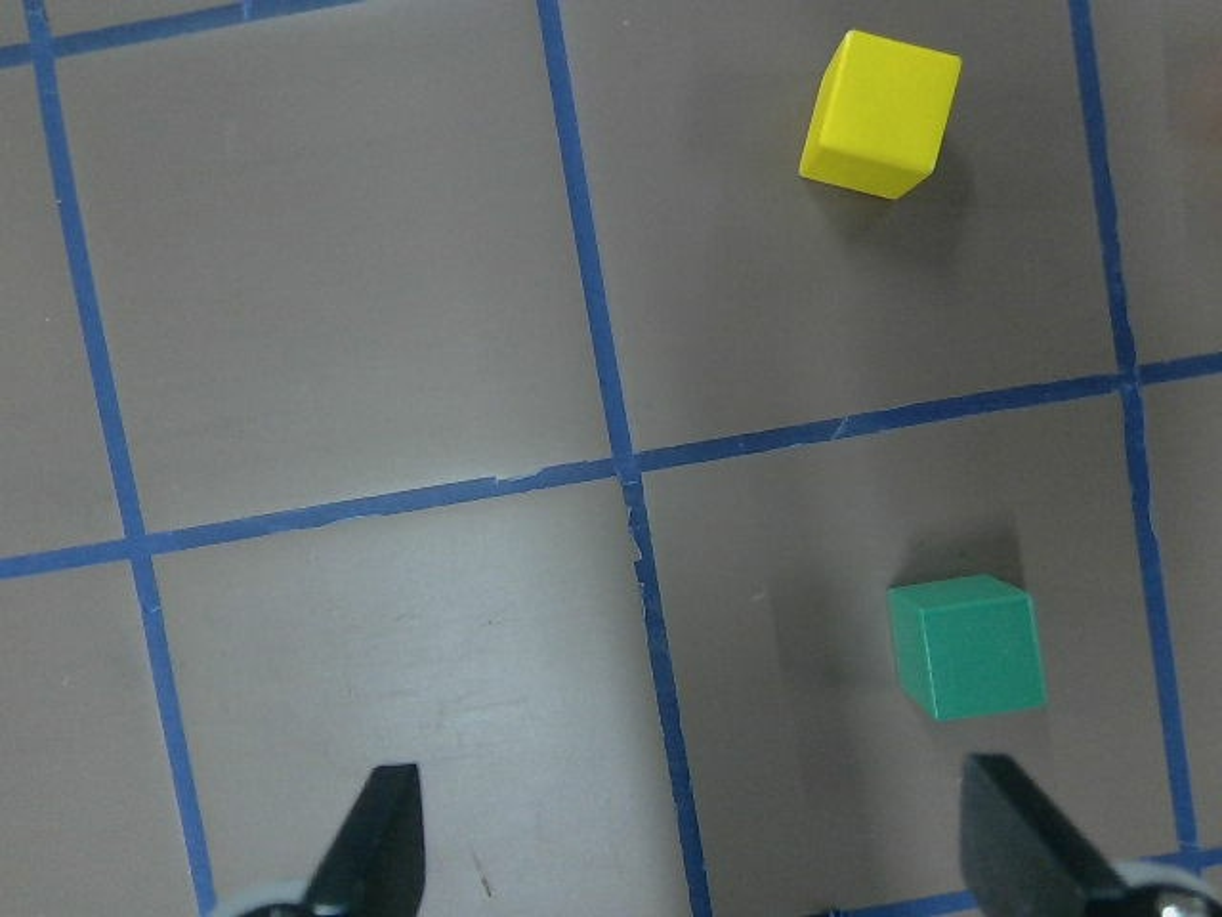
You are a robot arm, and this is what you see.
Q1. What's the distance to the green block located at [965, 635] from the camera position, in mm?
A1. 371 millimeters

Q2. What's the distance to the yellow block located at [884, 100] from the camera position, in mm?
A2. 362 millimeters

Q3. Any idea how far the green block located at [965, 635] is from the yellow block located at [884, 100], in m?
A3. 0.224 meters

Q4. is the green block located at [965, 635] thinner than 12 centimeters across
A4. yes

